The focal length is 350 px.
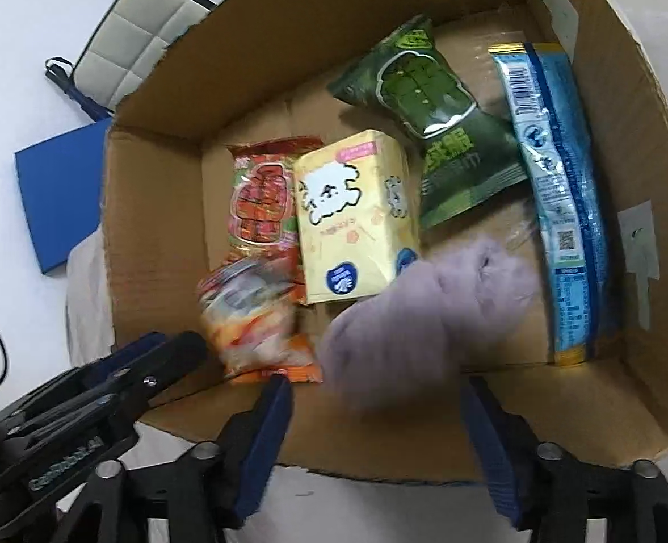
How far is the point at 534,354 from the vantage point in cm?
17.2

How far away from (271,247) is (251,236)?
0.018 m

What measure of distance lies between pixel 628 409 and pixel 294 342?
216 millimetres

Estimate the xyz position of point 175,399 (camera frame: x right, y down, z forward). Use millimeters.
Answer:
(-137, 104, 260)

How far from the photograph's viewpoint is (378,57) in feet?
0.586

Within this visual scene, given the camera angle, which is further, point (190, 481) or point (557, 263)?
point (557, 263)

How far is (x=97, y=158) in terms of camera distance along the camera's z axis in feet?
2.108

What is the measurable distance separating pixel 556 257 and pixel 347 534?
0.275 m

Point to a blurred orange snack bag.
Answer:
[257, 326]

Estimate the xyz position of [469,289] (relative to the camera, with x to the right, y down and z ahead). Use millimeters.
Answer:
(60, 8, 147)

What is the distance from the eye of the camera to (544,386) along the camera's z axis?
141 mm

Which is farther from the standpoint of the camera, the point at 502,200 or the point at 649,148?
the point at 502,200

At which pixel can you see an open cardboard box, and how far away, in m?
(657,190), 0.075 m

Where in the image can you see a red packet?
[263, 201]

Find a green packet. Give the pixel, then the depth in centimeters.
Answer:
(436, 116), 15.4 centimeters

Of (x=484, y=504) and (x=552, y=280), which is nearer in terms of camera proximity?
(x=552, y=280)

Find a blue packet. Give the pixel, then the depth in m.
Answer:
(561, 190), 0.136 m

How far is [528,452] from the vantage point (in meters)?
0.067

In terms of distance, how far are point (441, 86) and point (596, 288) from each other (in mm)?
128

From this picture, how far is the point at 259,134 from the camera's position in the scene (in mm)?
284

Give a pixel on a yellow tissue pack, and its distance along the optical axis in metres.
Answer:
[353, 213], 0.186 metres

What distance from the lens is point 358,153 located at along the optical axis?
0.185 metres

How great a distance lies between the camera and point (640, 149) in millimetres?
81
